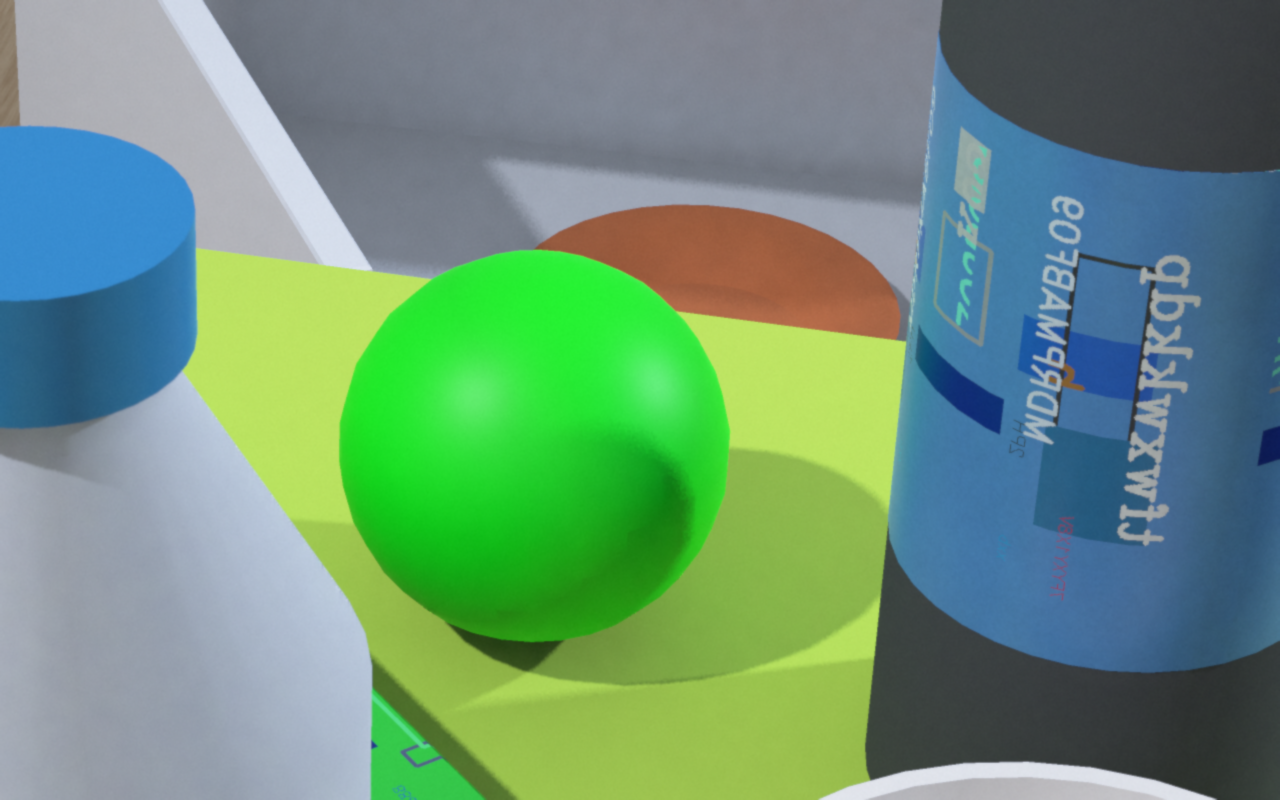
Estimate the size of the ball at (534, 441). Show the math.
Real size ≈ 5.6 cm
Opposite edges: (534, 250), (534, 641)
Apparent size = 641 − 250 = 391 px
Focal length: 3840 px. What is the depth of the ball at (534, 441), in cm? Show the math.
Depth = focal length × real size / apparent size = 3840 × 5.6 / 391 = 55.0 cm
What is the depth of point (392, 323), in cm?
54.8
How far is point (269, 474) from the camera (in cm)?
59.8
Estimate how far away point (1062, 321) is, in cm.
47.4
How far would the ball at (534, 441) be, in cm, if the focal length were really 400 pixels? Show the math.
Depth = focal length × real size / apparent size = 400 × 5.6 / 391 = 5.7 cm
